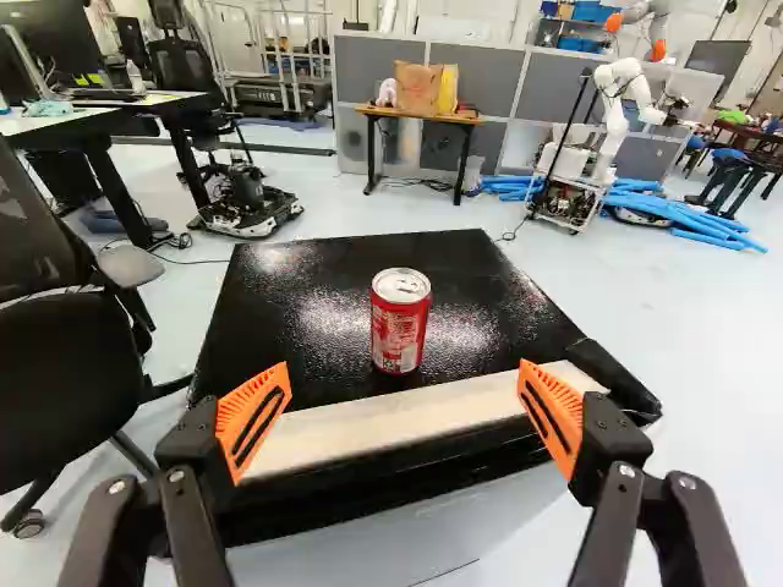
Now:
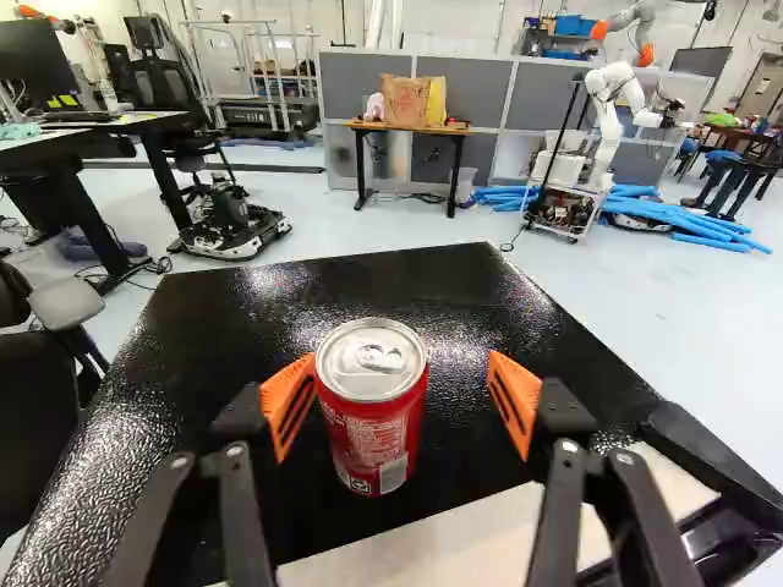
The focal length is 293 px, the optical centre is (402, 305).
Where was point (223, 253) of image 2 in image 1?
[240, 232]
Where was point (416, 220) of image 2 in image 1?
[423, 207]
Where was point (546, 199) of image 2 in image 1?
[550, 191]
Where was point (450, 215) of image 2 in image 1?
[457, 203]
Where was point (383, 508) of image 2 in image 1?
[401, 382]
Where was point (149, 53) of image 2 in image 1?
[171, 33]
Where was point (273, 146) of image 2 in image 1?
[284, 126]
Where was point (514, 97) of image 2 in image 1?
[525, 87]
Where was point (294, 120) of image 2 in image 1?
[305, 100]
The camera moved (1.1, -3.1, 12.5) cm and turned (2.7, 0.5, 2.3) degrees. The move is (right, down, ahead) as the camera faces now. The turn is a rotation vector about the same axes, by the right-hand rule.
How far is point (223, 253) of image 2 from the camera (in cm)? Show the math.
In image 1: (240, 232)
Lens distortion: small
With the camera's turn undone = (240, 232) rotated by (-2.7, -0.5, -2.3) degrees = (236, 253)
Parallax in x = 236 - 223 = 13 px
Pixels from centre = 236 - 402 = -166 px
Depth = (focal length * move right - pixels from centre * move ahead) / parallax = (293 * 1.1 - (-166) * 12.5) / 13 = (322.3 - (-2075)) / 13 = 2397.3 / 13 = 184.4 cm
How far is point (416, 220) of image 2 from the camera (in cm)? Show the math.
In image 1: (423, 207)
Lens distortion: small
With the camera's turn undone = (423, 207) rotated by (-2.7, -0.5, -2.3) degrees = (417, 221)
Parallax in x = 417 - 416 = 1 px, too small to triangulate
Depth ≈ 268.1 cm
